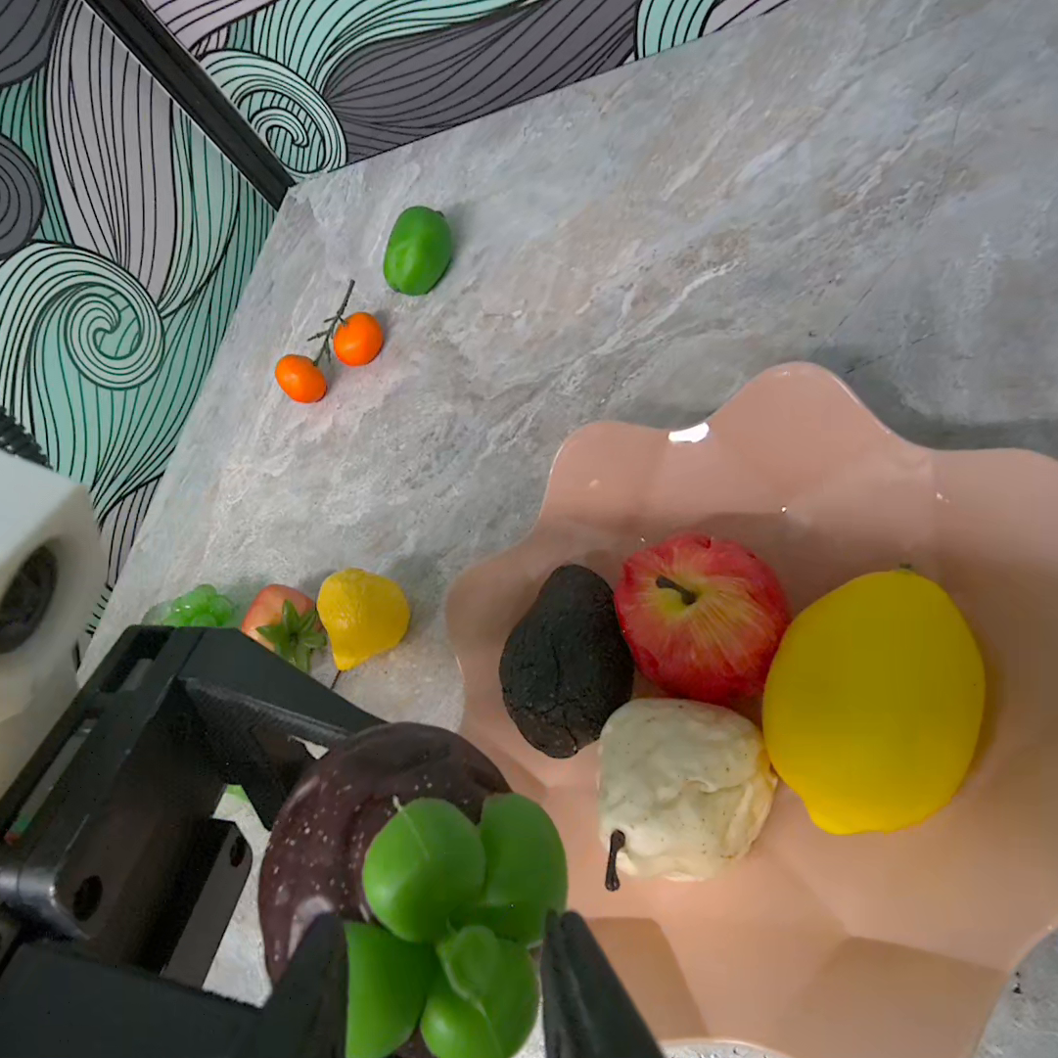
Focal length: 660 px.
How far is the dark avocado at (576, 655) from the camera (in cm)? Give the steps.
True size ≈ 6.8 cm
Edge pixels: (522, 735), (613, 601)
Size in the image = √((613 - 522)² + (735 - 601)²) = 162 px
Distance from the camera = focal length · true size / size in the image = 660 · 6.8 / 162 = 27.7 cm
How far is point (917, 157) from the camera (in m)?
0.35
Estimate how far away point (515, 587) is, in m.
0.34
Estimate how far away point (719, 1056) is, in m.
0.26
